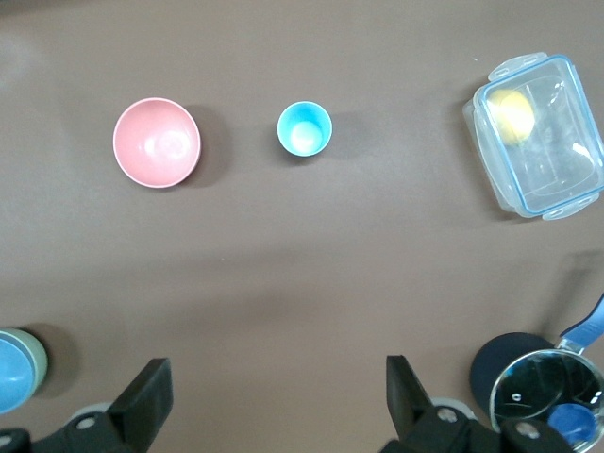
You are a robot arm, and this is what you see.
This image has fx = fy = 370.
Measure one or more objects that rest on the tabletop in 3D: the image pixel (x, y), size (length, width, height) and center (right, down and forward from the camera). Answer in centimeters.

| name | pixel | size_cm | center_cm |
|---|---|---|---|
| light blue cup | [305, 127] | [8.0, 7.5, 3.3] | [0.6, -15.1, 57.0] |
| pink bowl | [157, 143] | [13.6, 13.0, 3.0] | [-22.9, -13.1, 58.5] |

